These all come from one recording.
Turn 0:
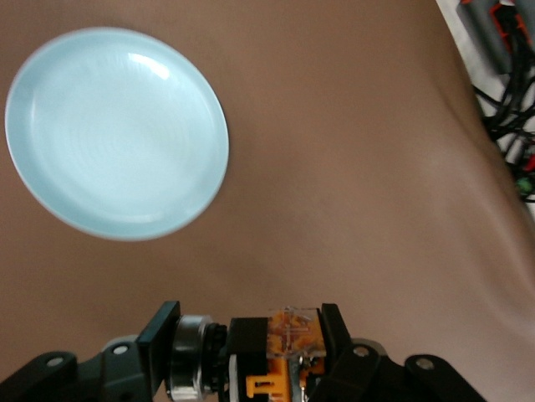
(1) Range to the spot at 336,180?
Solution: About 369 millimetres
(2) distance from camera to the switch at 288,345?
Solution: About 126 millimetres
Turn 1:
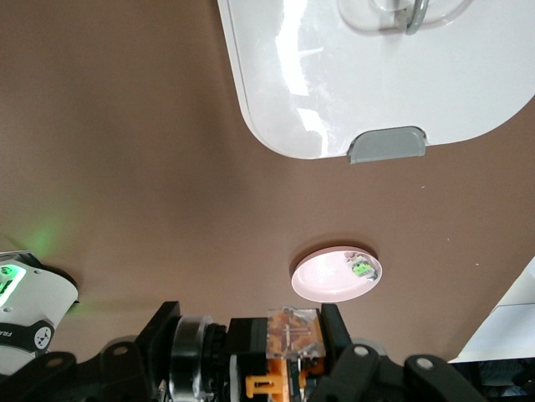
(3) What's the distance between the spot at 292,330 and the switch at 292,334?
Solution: About 2 millimetres
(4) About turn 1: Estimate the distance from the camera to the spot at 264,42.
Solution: About 214 millimetres
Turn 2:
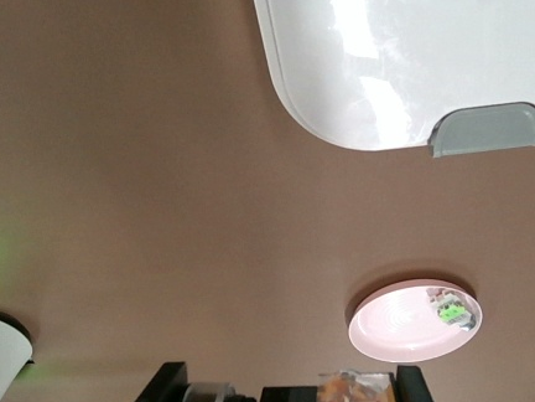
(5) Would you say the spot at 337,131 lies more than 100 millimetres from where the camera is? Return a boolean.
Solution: True
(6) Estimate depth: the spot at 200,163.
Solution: About 483 millimetres
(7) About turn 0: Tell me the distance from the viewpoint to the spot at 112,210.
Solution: About 320 millimetres
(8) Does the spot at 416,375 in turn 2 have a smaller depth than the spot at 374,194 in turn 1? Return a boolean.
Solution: True
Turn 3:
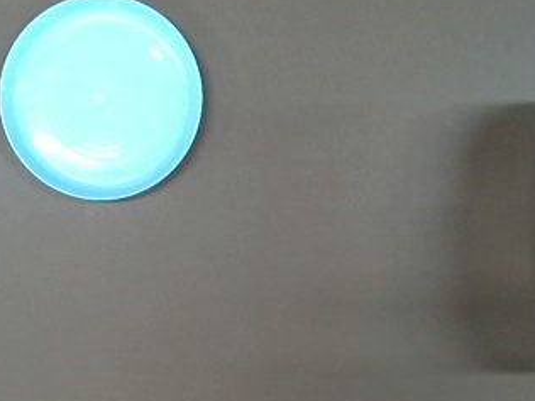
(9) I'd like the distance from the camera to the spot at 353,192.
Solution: About 635 millimetres
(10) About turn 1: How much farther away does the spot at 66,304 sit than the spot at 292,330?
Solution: About 508 millimetres
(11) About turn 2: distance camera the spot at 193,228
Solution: About 545 millimetres
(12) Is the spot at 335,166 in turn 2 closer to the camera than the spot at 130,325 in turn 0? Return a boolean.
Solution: False
